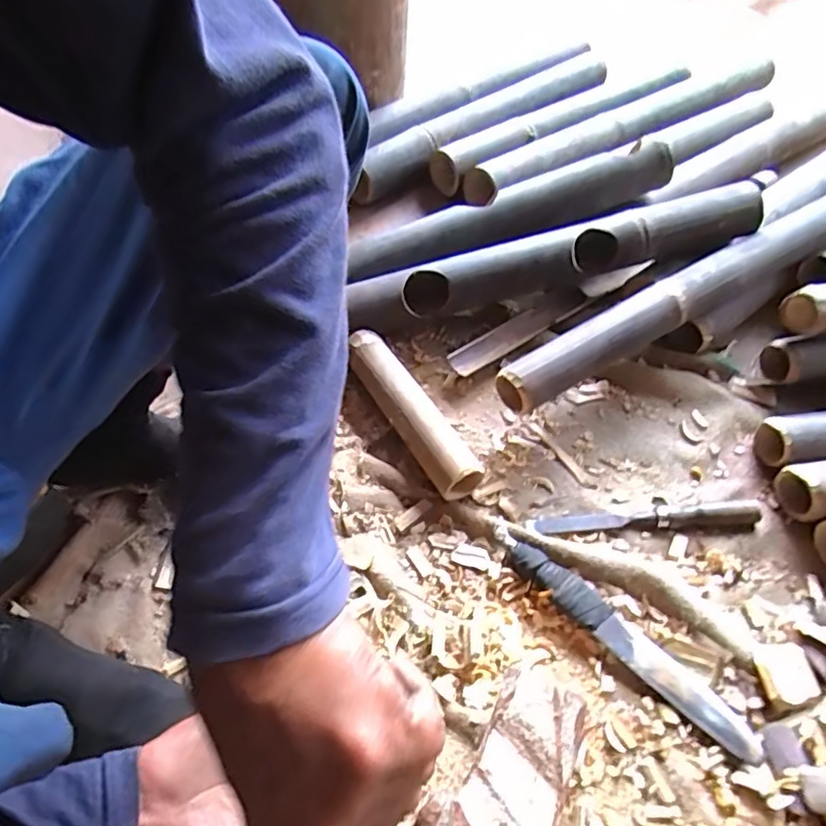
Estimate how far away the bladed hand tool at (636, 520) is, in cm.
59.8
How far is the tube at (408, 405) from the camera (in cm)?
65.0
